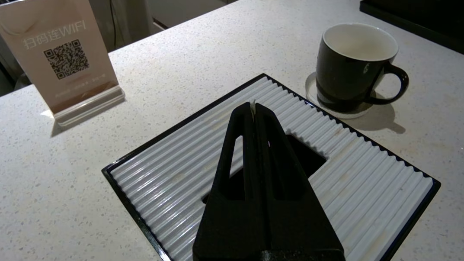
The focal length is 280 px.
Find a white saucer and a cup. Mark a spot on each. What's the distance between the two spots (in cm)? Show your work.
White saucer: pixel (365, 107), depth ≈ 40.3 cm
Cup: pixel (359, 47), depth ≈ 38.2 cm
Gap in the image plane ≈ 8.2 cm
Depth gap = 40.3 - 38.2 = 2.1 cm
Straight-line distance = √(gap in the image plane² + depth gap²) = √(8.2² + 2.1²) = 8.5 cm
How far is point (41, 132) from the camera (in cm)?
37.9
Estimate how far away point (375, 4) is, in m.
0.58
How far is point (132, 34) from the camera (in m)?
1.75
